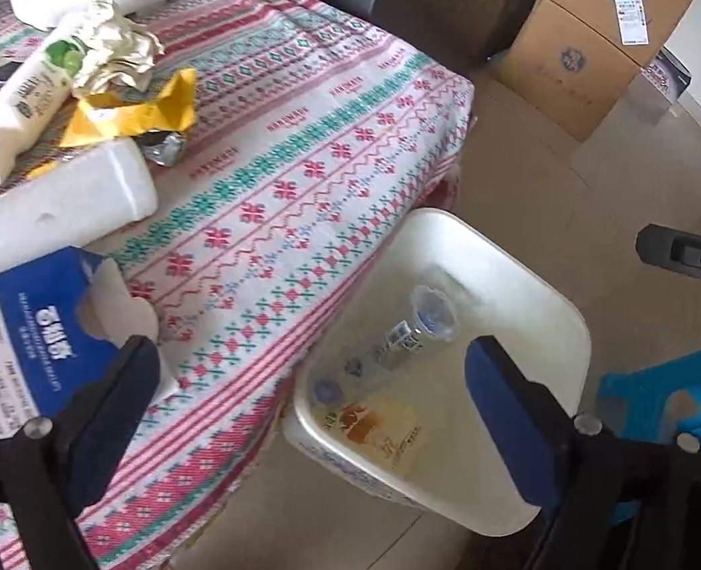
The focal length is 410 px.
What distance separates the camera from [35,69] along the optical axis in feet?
0.645

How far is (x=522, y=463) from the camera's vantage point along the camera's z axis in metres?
0.078

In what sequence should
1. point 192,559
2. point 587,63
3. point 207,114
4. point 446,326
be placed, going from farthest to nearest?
point 587,63 > point 192,559 > point 446,326 > point 207,114

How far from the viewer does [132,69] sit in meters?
0.251

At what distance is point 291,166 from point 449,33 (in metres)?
0.635

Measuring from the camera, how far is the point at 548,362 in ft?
1.247

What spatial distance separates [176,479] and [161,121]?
0.643 ft

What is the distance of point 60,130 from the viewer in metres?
0.235

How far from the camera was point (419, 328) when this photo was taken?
346 millimetres

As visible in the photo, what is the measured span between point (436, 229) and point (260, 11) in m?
0.283

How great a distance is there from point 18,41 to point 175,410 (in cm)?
39.4

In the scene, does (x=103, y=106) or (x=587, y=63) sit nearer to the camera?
(x=103, y=106)

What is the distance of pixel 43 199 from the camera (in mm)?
166

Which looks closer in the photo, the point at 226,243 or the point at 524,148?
the point at 226,243

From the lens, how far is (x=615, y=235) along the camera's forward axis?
2.840 ft

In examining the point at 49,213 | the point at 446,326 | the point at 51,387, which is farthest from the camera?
the point at 446,326

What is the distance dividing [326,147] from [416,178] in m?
0.071

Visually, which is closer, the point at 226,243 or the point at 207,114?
the point at 226,243

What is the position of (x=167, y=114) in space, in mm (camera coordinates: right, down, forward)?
(-106, -97, 207)

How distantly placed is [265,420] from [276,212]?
0.127m

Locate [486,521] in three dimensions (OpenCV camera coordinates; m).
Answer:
(0.101, 0.173, 0.251)

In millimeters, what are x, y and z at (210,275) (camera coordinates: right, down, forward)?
(-80, -5, 225)

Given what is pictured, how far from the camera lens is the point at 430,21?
0.594 m
